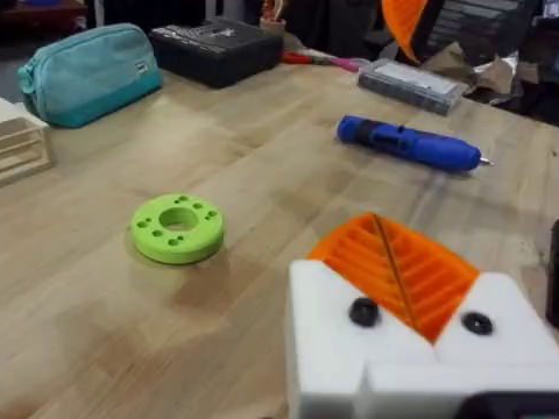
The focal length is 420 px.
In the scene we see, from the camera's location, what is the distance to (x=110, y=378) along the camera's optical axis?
0.951ft

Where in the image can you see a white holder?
(369,338)

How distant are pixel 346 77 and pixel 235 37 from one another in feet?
0.811

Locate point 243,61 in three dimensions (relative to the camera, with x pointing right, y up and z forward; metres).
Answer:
(-0.065, 0.269, 0.771)

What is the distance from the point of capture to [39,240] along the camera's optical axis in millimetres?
386

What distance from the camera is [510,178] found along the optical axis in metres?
0.634

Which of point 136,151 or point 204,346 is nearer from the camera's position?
point 204,346

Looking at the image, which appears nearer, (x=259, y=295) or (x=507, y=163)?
(x=259, y=295)

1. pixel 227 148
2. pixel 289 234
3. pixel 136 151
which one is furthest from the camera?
pixel 227 148

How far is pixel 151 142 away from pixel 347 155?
27.3 centimetres

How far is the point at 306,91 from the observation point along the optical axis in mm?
798

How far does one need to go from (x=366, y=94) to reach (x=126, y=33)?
445 mm

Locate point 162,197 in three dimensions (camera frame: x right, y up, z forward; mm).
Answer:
(-120, 12, 432)

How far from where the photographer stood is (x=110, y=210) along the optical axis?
435mm

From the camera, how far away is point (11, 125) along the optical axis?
1.473 feet

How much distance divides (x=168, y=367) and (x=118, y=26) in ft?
1.712

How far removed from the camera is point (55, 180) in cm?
46.1

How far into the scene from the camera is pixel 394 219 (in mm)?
499
